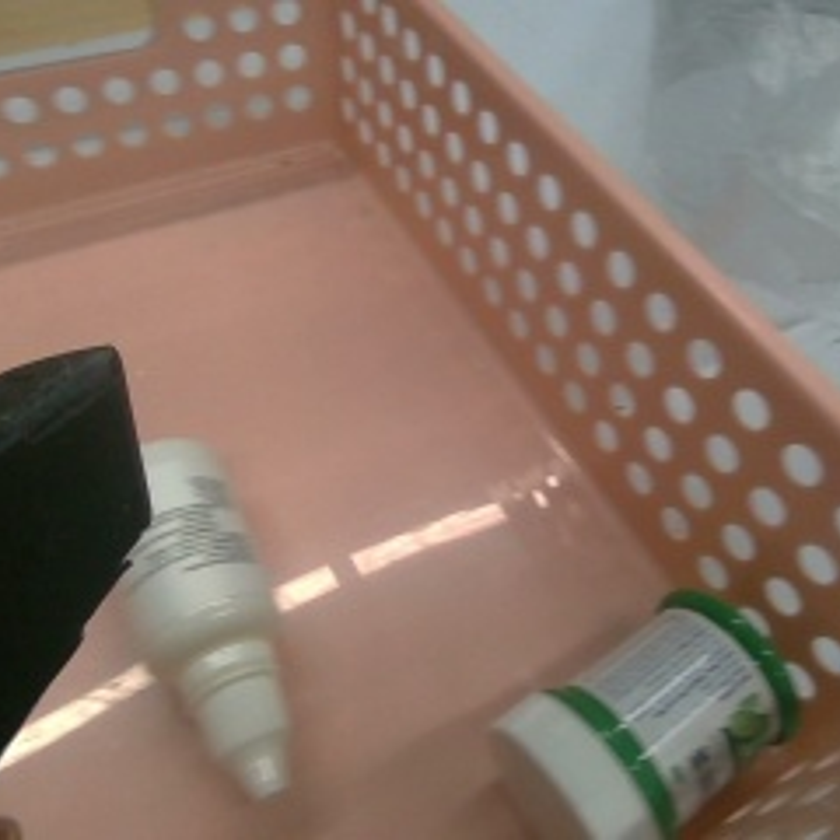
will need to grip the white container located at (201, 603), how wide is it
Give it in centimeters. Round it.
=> About 3cm.
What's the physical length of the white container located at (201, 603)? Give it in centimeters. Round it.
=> About 8cm.
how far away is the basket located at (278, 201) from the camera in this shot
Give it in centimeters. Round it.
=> About 28cm.
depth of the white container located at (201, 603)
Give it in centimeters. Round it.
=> About 16cm.
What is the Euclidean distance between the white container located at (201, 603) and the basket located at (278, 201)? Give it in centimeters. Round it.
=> About 17cm.
